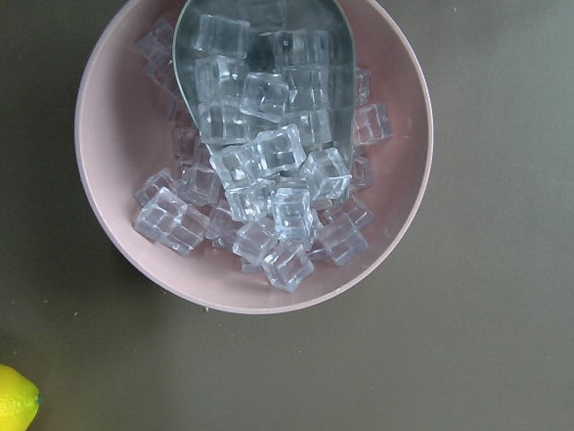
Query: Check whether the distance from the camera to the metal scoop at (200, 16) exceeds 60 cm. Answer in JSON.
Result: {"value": false}
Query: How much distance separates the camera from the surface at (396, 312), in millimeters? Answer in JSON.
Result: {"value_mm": 380}
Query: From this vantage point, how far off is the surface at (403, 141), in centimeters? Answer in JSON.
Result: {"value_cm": 29.3}
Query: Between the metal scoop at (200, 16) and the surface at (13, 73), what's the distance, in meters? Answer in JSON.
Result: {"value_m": 0.170}
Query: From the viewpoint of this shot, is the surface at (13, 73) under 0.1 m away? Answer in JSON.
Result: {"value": false}
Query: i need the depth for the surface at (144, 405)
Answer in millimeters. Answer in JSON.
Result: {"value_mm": 366}
